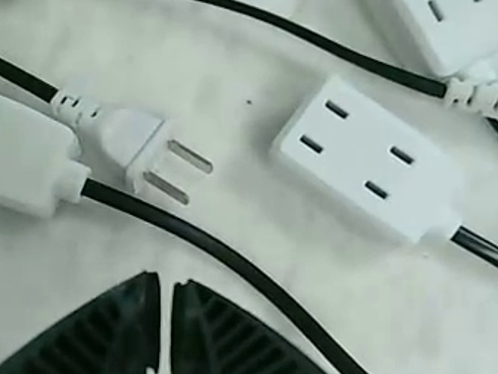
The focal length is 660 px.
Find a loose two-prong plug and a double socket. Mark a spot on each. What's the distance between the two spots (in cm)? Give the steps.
Loose two-prong plug: pixel (148, 164), depth: about 20.4 cm
Double socket: pixel (367, 156), depth: about 18.8 cm
Offset across the image: about 6.3 cm
Depth offset = 20.4 - 18.8 = 1.6 cm
Straight-line distance = sqrt(offset across the image^2 + depth offset^2) = sqrt(6.3^2 + 1.6^2) = 6.5 cm
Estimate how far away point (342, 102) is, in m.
0.191
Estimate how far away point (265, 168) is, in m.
0.207
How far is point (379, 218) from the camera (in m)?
0.185
